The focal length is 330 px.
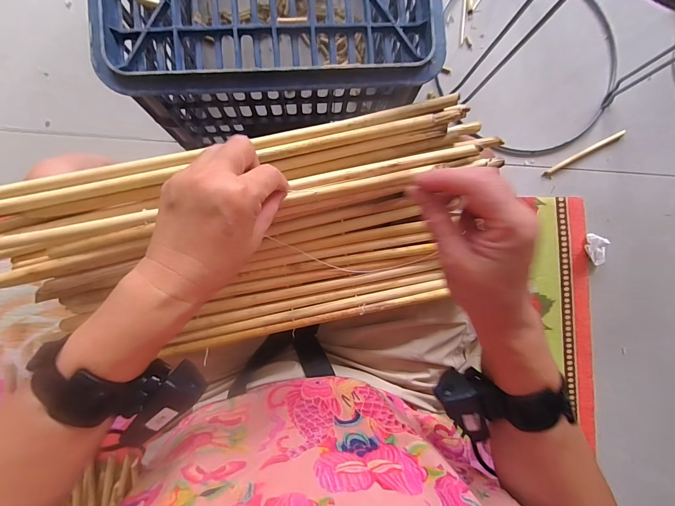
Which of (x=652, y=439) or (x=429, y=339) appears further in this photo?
(x=652, y=439)

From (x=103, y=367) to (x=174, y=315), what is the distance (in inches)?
2.05

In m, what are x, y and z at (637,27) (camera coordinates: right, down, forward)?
(0.719, -0.540, 0.794)

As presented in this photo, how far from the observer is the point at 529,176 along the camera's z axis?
0.613 metres

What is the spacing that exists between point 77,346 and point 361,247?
10.02 inches

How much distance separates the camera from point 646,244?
63.8 cm

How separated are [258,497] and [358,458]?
0.261 ft

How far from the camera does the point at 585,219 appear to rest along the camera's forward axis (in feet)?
2.004

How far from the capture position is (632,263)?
0.637 meters

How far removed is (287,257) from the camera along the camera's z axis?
0.351 m

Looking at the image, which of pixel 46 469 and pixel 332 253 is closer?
pixel 46 469

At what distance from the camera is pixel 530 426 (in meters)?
0.267

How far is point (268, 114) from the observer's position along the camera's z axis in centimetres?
39.3

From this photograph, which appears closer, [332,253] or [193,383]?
[193,383]

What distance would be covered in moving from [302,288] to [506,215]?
226 mm

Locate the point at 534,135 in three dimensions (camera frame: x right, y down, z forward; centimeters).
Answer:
(36.5, -21.8, 61.3)

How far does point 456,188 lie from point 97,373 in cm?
26.2

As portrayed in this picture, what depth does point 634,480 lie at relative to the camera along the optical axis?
0.681m

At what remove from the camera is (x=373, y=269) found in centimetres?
37.1

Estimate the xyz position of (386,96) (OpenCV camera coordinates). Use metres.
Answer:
(0.054, -0.171, 0.363)

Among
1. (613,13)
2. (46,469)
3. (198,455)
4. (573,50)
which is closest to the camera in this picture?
(46,469)

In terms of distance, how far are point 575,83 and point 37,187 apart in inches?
31.96

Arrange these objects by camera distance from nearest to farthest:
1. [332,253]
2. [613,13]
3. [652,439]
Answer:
[332,253] < [652,439] < [613,13]
